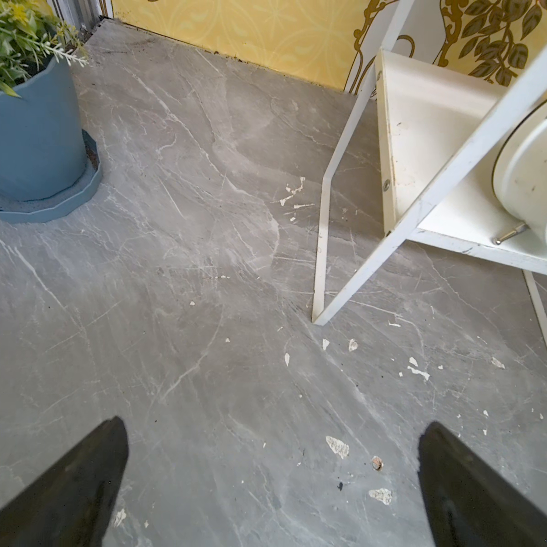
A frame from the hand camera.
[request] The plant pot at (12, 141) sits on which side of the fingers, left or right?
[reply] Left.
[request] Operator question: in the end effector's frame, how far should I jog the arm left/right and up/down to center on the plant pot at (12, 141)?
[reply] 210 mm left and 59 mm up.
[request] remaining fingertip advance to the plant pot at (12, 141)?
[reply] Roughly 208 mm.
